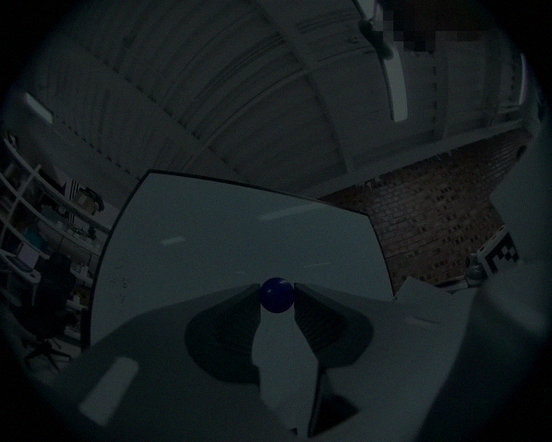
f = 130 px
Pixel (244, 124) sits 125.4 cm from the camera.
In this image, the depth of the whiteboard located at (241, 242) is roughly 36.8 cm.
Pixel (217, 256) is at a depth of 32.2 cm.
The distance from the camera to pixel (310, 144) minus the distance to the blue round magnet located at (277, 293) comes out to 137.5 cm.
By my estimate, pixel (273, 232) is 42.0 cm from the camera.
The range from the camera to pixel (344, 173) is 160.5 cm.
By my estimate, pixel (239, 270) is 32.4 cm from the camera.
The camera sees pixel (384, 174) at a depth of 125.7 cm.
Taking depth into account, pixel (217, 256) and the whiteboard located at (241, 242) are 7.9 cm apart.
